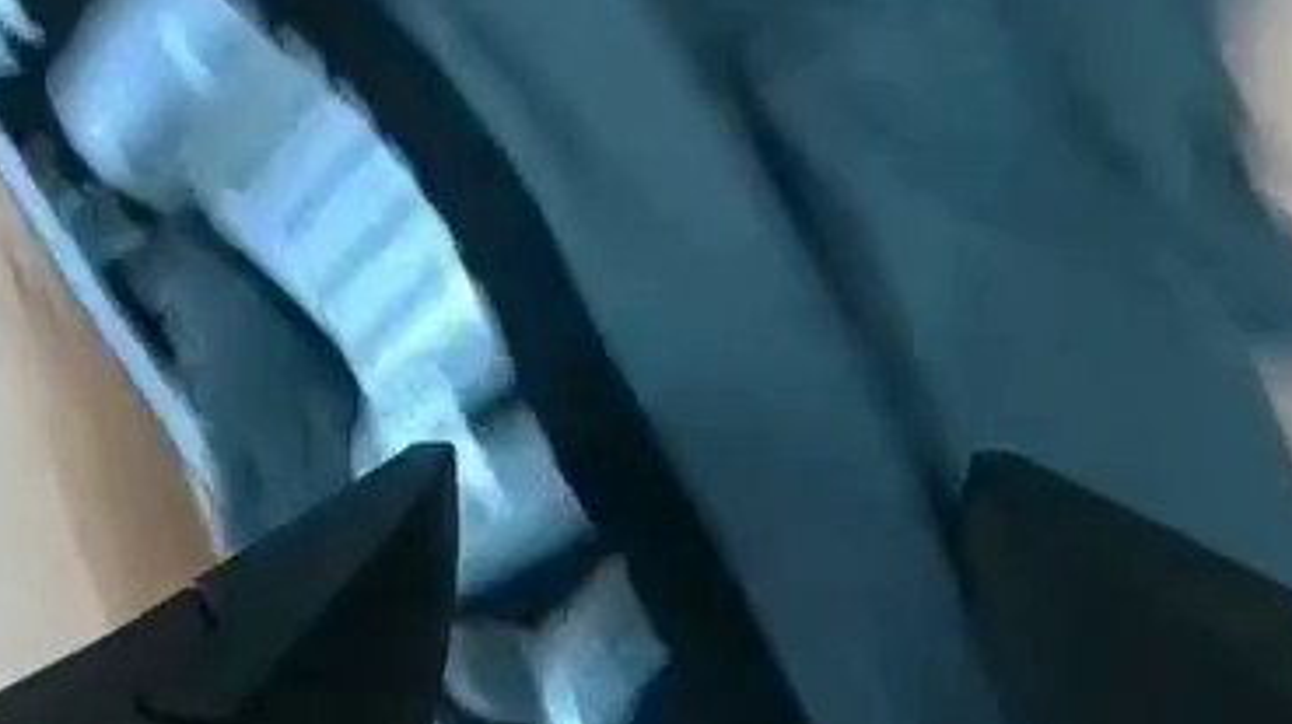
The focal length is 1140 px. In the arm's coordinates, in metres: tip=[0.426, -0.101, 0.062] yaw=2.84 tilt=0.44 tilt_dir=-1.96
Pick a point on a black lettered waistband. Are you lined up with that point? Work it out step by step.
Black lettered waistband: pixel (365, 281)
Going straight down, the gripper lands at: (708, 516)
Offset right in the image ≈ -0.036 m
Offset up in the image ≈ 0.025 m
Image right, in the arm's axes = (cos(yaw), sin(yaw)) = (cos(2.84), sin(2.84)) = (-0.955, 0.297)
Image up, in the arm's axes = (-sin(yaw), cos(yaw)) = (-0.297, -0.955)
Move = offset right × image right + offset up × image up = -0.036 × (-0.955, 0.297) + 0.025 × (-0.297, -0.955) = (0.027, -0.035) m
Goal = tip + move = (0.426, -0.101) + (0.027, -0.035) = (0.453, -0.136) m
Distance to move = √(0.027² + (-0.035)²) = 0.044 m
Lined up (within 0.02 m)? 0.044 ≥ 0.02, so no
